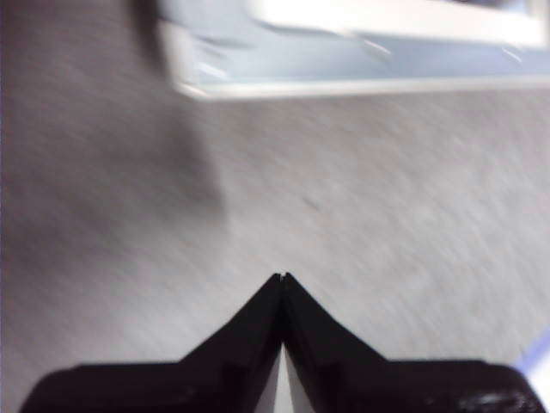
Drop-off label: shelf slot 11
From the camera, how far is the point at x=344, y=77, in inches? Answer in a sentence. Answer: In this image, the depth of the point at x=344, y=77 is roughly 5.9 inches.
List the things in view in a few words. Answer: grey surface, pale-rimmed bluish object, black device, blue-and-white edge
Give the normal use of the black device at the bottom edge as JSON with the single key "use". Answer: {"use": "grasping and holding objects"}
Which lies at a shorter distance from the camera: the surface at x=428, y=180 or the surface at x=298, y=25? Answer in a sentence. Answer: From the camera's viewpoint, the closer of the surface at x=428, y=180 and the surface at x=298, y=25 is the surface at x=298, y=25.
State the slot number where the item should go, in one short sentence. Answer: The item should go in shelf slot 11.
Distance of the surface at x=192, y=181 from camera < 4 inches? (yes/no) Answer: No
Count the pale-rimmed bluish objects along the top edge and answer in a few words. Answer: just one
